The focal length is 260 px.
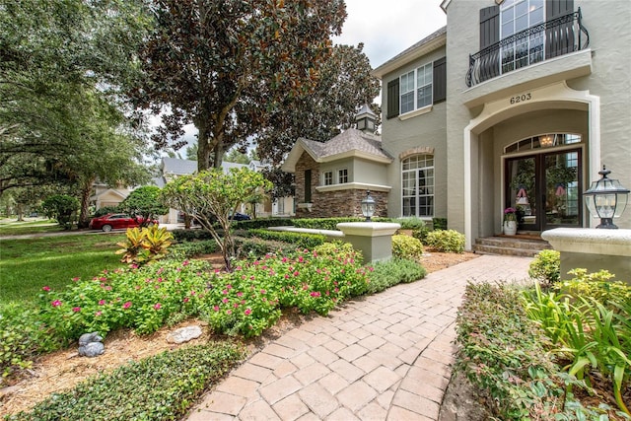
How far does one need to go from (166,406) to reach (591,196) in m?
5.31

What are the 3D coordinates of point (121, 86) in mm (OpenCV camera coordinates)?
(-5972, -3830, 7969)

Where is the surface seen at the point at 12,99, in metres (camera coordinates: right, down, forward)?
(-9.36, -3.44, 7.98)

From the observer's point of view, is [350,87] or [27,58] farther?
[350,87]

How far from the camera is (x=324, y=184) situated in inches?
539

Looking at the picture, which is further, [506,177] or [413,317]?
[506,177]

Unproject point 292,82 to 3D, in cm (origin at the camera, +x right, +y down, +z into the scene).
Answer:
(-80, -441, 890)

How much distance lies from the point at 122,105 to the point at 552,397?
532 inches

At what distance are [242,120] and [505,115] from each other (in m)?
10.5

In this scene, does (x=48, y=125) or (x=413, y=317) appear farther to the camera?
(x=48, y=125)

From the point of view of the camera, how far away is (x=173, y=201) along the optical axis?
6254 millimetres

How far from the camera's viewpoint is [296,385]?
7.23ft

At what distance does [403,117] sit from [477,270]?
27.2ft

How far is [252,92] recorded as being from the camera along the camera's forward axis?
1073 cm

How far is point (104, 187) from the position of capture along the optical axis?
91.9ft

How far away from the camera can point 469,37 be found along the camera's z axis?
8953mm

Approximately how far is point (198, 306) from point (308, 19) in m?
9.43

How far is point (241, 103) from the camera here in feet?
37.8

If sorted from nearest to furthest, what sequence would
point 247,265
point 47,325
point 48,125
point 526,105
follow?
point 47,325 → point 247,265 → point 526,105 → point 48,125

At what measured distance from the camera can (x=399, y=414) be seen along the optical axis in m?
1.90

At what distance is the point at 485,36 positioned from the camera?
8.62 metres

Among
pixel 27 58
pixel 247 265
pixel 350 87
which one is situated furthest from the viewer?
pixel 350 87

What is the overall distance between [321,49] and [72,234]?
18161mm
